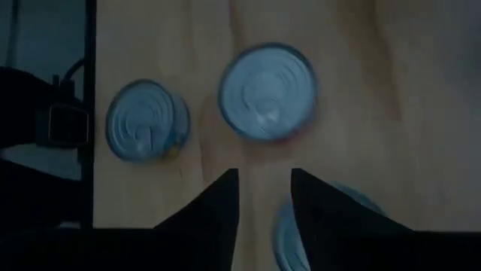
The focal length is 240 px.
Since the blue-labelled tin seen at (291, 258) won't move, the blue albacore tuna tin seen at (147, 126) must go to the right in the image to meet it.
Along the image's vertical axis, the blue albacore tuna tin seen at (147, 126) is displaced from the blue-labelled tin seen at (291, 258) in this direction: up.
